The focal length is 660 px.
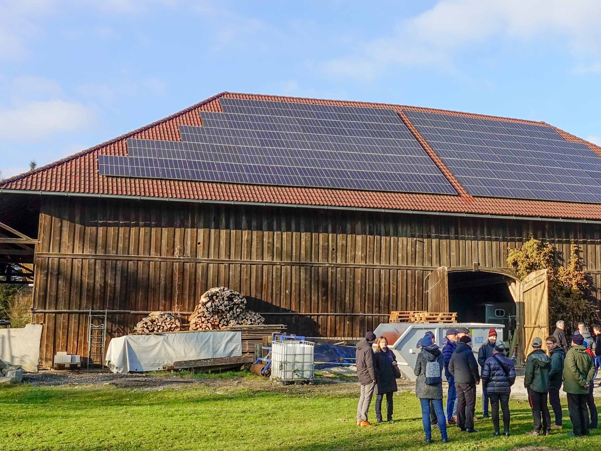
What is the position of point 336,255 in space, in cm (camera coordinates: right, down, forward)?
(126, 103, 2287)

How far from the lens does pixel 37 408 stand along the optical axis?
13.5 m

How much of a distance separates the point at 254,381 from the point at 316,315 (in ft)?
18.5

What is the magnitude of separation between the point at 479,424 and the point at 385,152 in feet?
52.3

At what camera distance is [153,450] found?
10.0 metres

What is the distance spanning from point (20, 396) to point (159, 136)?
12056mm

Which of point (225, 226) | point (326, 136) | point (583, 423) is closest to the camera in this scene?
point (583, 423)

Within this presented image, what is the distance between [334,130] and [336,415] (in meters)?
16.5

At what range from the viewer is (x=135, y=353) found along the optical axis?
18929mm

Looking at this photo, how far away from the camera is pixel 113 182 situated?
69.8 ft

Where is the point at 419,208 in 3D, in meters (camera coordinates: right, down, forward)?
(4.16, -0.59, 23.08)

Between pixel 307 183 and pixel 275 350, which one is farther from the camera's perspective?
pixel 307 183

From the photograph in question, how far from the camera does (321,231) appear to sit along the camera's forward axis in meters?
22.8

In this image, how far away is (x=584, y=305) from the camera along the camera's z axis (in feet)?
79.2

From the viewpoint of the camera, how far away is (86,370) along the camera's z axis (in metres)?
20.0

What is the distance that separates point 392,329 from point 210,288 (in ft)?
19.8

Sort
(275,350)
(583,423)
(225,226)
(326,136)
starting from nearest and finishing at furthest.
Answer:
(583,423) < (275,350) < (225,226) < (326,136)

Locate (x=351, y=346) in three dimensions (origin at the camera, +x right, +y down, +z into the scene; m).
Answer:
(1.67, 3.99, 21.73)

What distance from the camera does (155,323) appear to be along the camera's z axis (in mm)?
20410

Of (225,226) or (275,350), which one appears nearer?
(275,350)

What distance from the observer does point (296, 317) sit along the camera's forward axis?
22.3 metres

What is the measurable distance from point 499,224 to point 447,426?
1389 centimetres

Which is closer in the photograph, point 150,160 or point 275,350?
point 275,350
